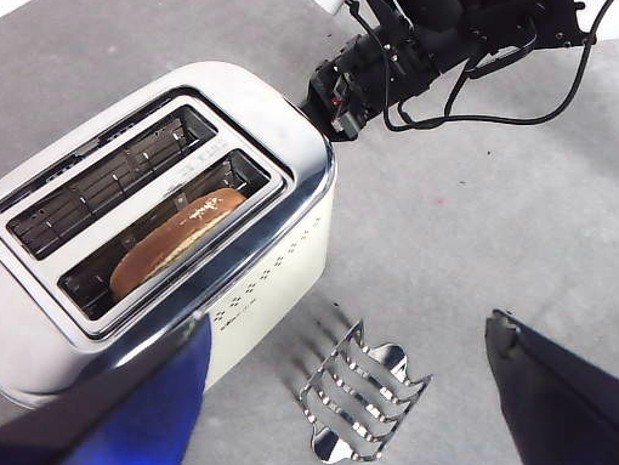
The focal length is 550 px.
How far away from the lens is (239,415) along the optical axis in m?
0.475

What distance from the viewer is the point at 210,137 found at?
400 mm

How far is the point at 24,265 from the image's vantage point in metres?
0.341

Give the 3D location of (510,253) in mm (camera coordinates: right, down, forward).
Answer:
(203, 21, 545)

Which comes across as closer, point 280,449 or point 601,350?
point 280,449

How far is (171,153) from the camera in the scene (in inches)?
16.53

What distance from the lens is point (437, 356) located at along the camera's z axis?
498 mm

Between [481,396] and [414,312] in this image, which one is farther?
[414,312]

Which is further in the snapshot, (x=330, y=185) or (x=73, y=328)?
(x=330, y=185)

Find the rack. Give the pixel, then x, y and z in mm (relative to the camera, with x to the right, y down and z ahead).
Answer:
[358,395], at (43, 142, 483)

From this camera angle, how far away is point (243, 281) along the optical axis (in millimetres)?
351

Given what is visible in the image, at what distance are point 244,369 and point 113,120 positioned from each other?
0.773 feet

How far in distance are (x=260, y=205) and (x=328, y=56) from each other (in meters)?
0.369

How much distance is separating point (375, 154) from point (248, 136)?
24.2 centimetres

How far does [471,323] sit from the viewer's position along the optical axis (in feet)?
1.681

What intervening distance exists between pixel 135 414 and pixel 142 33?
654 millimetres

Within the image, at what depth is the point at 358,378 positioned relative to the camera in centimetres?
49.0

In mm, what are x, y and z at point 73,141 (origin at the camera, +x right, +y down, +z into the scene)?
(-157, -61, 382)
